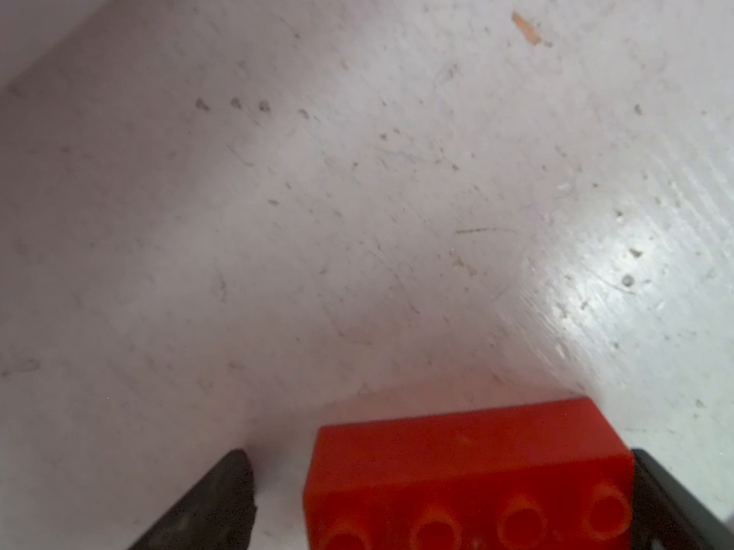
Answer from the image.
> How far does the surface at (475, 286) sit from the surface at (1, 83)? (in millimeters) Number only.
95
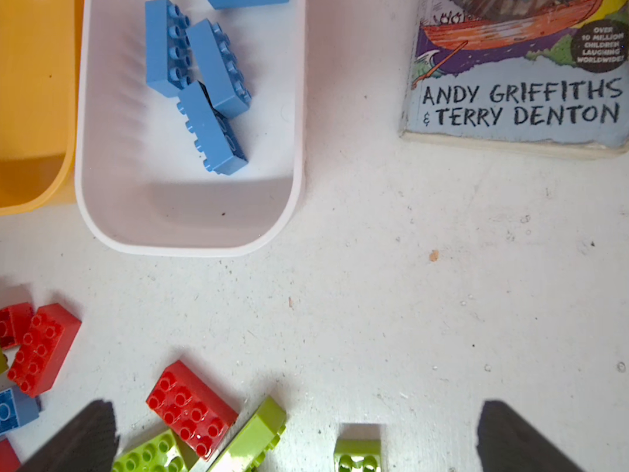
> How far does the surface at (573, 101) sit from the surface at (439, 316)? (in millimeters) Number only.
153
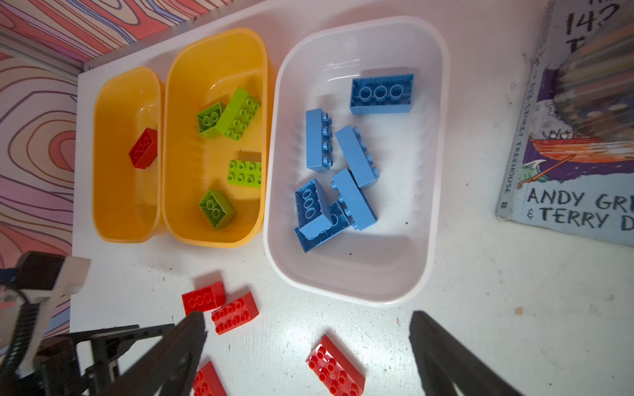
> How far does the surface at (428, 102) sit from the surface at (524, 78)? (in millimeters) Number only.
91
